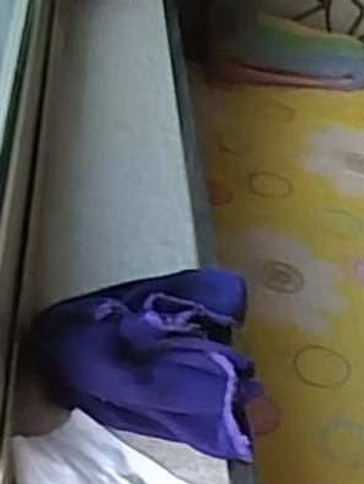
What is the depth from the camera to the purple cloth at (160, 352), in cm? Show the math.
Edge pixels: (33, 363), (253, 365)
Real size across the view ~ 12.2 cm
Size in pixels = sqrt((253 - 33)**2 + (365 - 363)**2) = 220 px
Focal length ~ 830 px
Distance = focal length * real size / size in pixels = 830 * 12.2 / 220 = 46.0 cm
